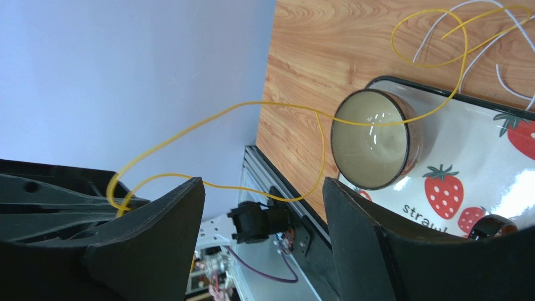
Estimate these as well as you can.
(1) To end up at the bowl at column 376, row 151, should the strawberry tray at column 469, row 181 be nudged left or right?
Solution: left
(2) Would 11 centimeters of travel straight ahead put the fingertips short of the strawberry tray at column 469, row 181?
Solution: no
